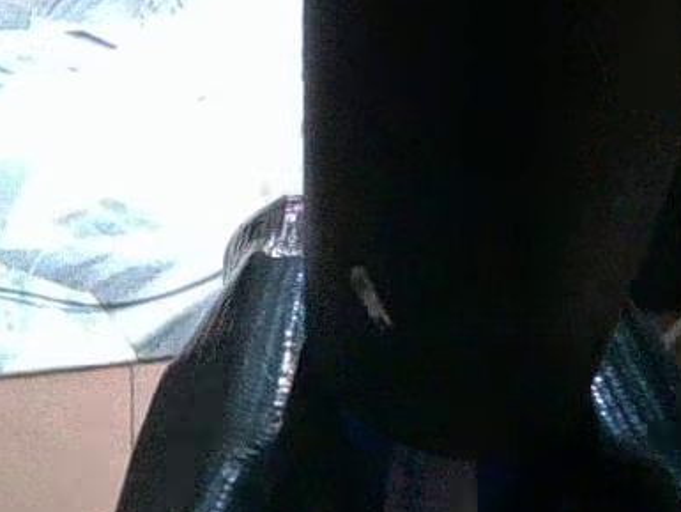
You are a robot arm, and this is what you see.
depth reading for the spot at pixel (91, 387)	107.4 cm
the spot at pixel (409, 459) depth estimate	6.4 cm
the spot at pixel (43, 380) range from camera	107.6 cm
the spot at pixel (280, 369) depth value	6.2 cm
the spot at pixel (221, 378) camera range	6.0 cm
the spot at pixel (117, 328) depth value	116.7 cm
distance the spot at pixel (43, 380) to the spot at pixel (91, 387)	7.2 cm
